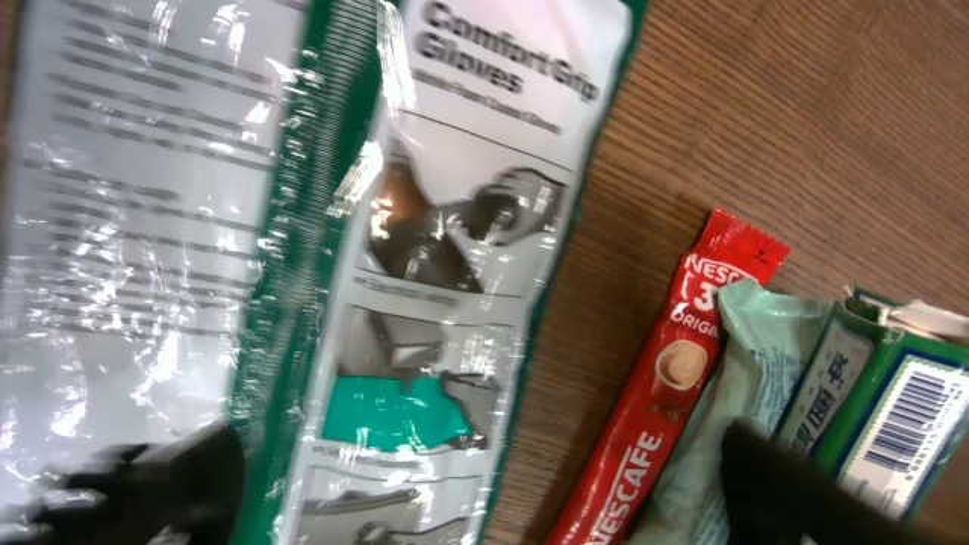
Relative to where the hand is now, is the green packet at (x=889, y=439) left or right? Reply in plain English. For the green packet at (x=889, y=439), it's right.
